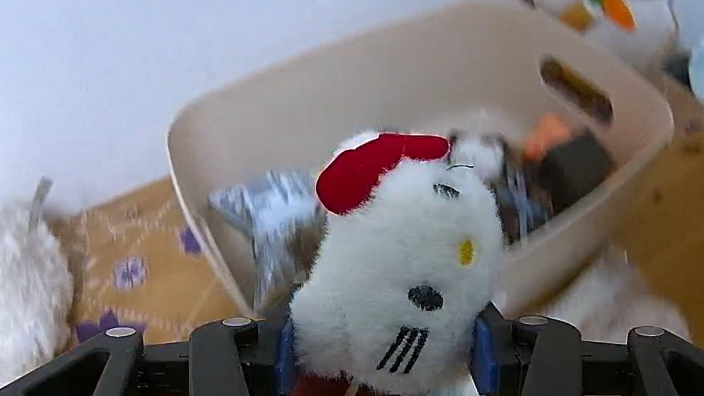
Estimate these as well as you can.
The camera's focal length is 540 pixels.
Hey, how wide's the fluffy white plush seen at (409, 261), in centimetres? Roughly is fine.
Something like 4 cm.
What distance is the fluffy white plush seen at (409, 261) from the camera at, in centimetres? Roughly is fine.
The camera is 12 cm from the fluffy white plush seen at (409, 261).
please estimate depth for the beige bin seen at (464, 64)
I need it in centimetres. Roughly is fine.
45 cm from the camera.
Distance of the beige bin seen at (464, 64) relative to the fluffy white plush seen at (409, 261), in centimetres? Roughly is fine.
Around 35 cm, point to point.
